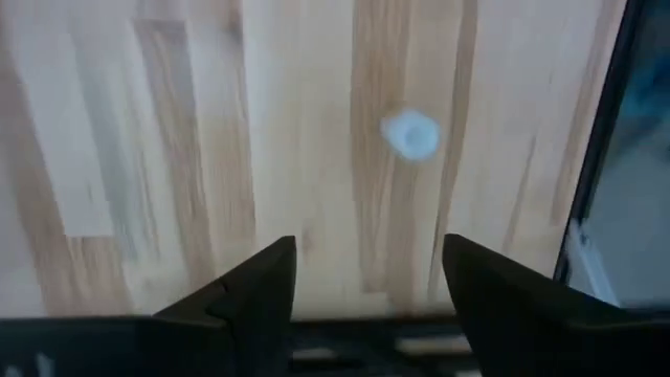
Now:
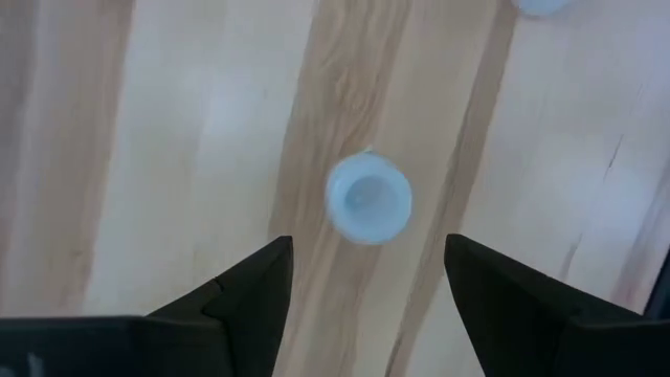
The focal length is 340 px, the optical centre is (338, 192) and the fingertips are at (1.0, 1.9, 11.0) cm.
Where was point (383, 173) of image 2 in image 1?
[420, 124]
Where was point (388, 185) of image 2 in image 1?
[424, 129]
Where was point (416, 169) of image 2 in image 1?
[432, 110]
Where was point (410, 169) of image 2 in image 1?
[429, 111]
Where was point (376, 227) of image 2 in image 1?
[422, 152]
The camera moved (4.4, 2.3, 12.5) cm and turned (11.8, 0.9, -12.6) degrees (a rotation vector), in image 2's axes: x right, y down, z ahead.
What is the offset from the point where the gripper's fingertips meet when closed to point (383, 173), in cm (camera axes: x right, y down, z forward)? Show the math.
Same point in image 1: (420, 124)
Lens distortion: small
With the camera's turn undone = (420, 124) rotated by (-11.8, -0.9, 12.6) degrees = (418, 213)
Shift in y = 213 − 173 = 40 px
Pixels from centre = 213 − 192 = 21 px
Depth = (focal length × move down − pixels from centre × move ahead) / shift = (340 × 2.3 − 21 × 12.5) / 40 = (782 − 262.5) / 40 = 519.5 / 40 = 13.0 cm
Right of the camera = (x − centre x) × depth / focal length = (383 − 338) × 13.0 / 340 = 1.7 cm
Down from the camera = (y − centre y) × depth / focal length = (173 − 192) × 13.0 / 340 = -0.7 cm
From the fingertips = (right, down, depth) − fingertips = (1.7, -0.7, 13.0) − (1.0, 1.9, 11.0) = (0.7, -2.6, 2.0) cm
Would the fingertips close on that exact spot? no
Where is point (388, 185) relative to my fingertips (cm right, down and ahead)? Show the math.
Same point in image 1: (424, 129)
Lens distortion: small
With the camera's turn undone = (424, 129) rotated by (-11.8, -0.9, 12.6) degrees = (421, 219)
Shift in y = 219 − 185 = 34 px
Pixels from centre = 219 − 192 = 27 px
Depth = (focal length × move down − pixels from centre × move ahead) / shift = (340 × 2.3 − 27 × 12.5) / 34 = (782 − 337.5) / 34 = 444.5 / 34 = 13.1 cm
Right of the camera = (x − centre x) × depth / focal length = (388 − 338) × 13.1 / 340 = 1.9 cm
Down from the camera = (y − centre y) × depth / focal length = (185 − 192) × 13.1 / 340 = -0.3 cm
From the fingertips = (right, down, depth) − fingertips = (1.9, -0.3, 13.1) − (1.0, 1.9, 11.0) = (0.9, -2.2, 2.1) cm
Would the fingertips close on that exact spot? no
